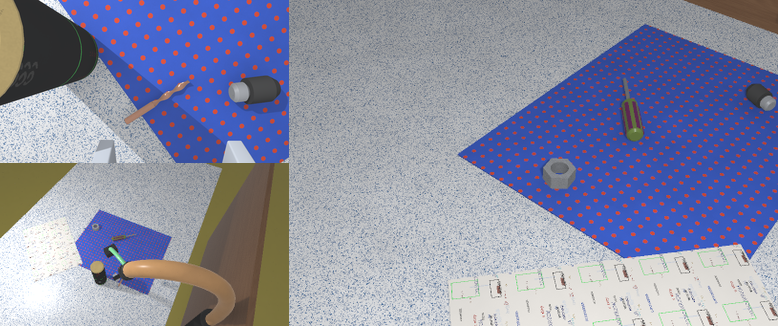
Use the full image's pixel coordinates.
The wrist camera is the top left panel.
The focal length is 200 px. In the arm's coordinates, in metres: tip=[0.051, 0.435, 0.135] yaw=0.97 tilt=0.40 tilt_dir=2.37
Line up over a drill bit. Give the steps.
Drill bit: at (154, 103)
Going straight down, the gripper lands at: (154, 112)
Offset right in the picture ≈ 0.000 m
Offset up in the picture ≈ 0.010 m
Picture right, in the arm's axes = (cos(yaw), sin(yaw)) = (cos(0.97), sin(0.97)) = (0.565, 0.825)
Picture up, in the arm's axes = (-sin(yaw), cos(yaw)) = (-0.825, 0.565)
Move = offset right · picture right + offset up · picture up = 0.000 · (0.565, 0.825) + 0.010 · (-0.825, 0.565) = (-0.008, 0.006) m
Target = tip + move = (0.051, 0.435) + (-0.008, 0.006) = (0.043, 0.441) m
Distance to move = √((-0.008)² + 0.006²) = 0.010 m
Lined up before the move (within 0.02 m)? 0.010 < 0.02, so yes
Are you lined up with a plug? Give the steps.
Plug: at (255, 90)
Going straight down, the gripper lands at: (154, 112)
Offset right in the picture ≈ 0.087 m
Offset up in the picture ≈ 0.025 m
Picture right, in the arm's axes = (cos(yaw), sin(yaw)) = (cos(0.97), sin(0.97)) = (0.565, 0.825)
Picture up, in the arm's axes = (-sin(yaw), cos(yaw)) = (-0.825, 0.565)
Move = offset right · picture right + offset up · picture up = 0.087 · (0.565, 0.825) + 0.025 · (-0.825, 0.565) = (0.029, 0.086) m
Target = tip + move = (0.051, 0.435) + (0.029, 0.086) = (0.080, 0.521) m
Distance to move = √(0.029² + 0.086²) = 0.091 m
Lined up (within 0.02 m)? 0.091 ≥ 0.02, so no
